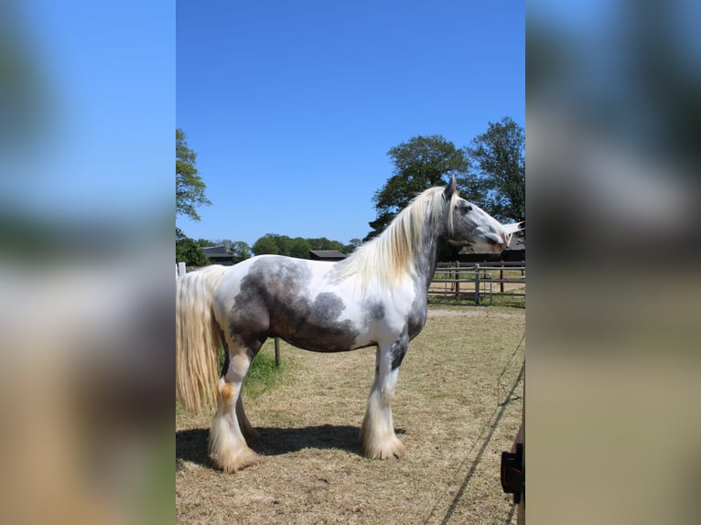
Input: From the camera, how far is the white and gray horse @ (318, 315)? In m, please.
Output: 3.49
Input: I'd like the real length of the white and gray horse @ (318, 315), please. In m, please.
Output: 2.40
